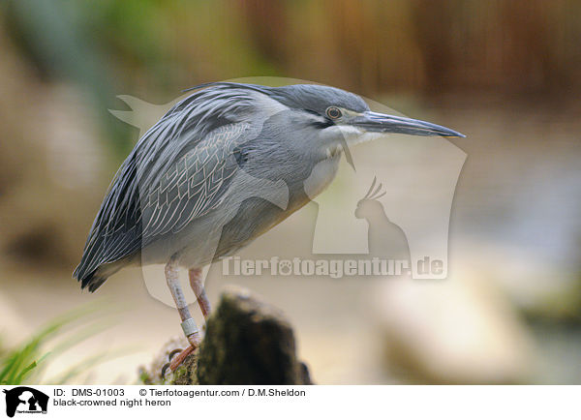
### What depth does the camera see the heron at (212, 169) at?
Approximately 471 millimetres.

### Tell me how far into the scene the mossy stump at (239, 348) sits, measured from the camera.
Approximately 417 millimetres.

